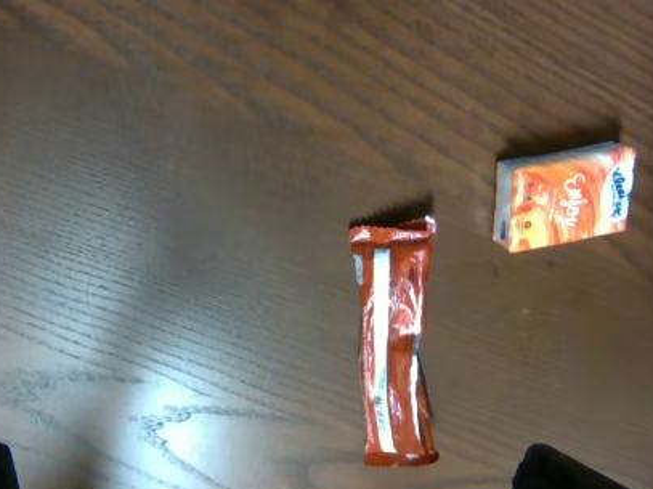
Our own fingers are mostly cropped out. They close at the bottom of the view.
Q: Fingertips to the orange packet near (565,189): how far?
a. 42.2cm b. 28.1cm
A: b. 28.1cm
